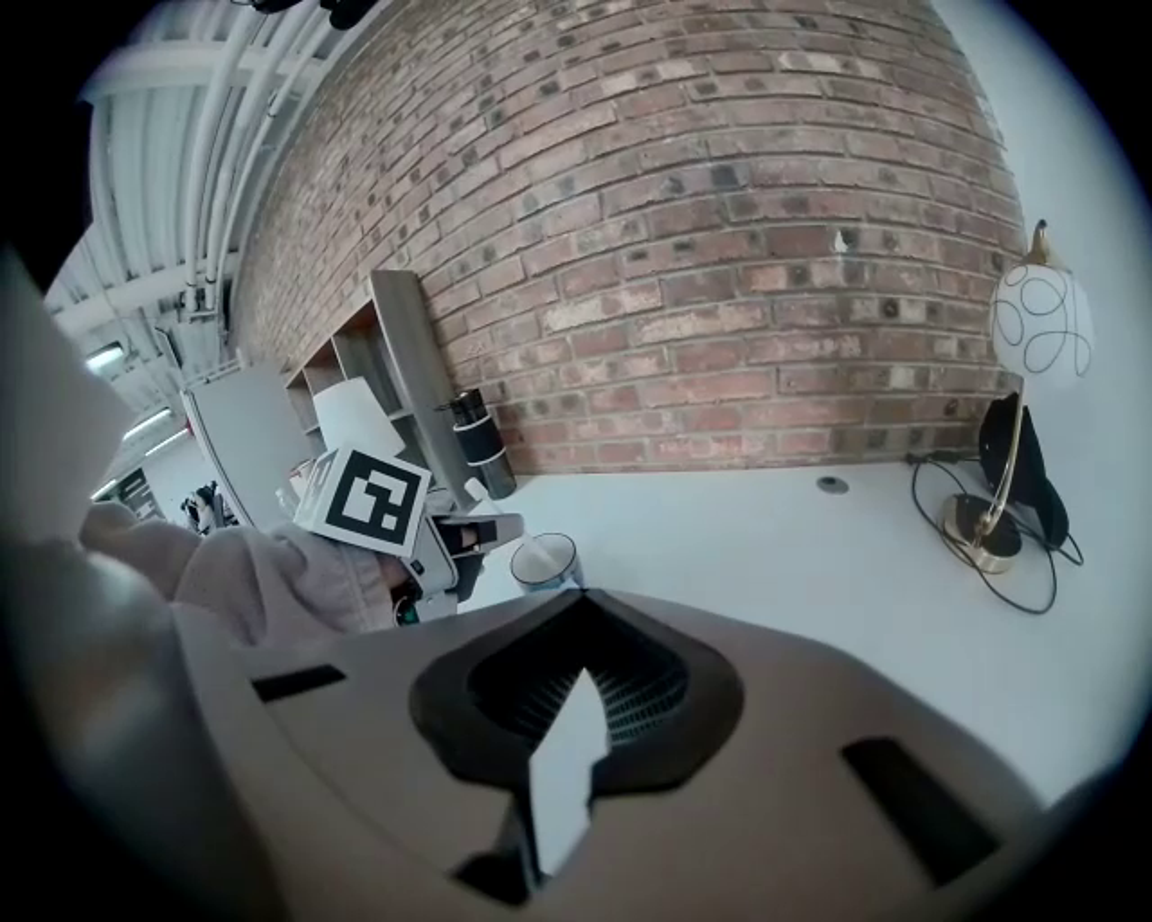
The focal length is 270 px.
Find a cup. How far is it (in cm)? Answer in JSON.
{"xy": [546, 562], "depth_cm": 29.3}
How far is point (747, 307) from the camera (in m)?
0.368
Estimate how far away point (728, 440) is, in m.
0.486
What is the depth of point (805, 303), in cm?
32.8
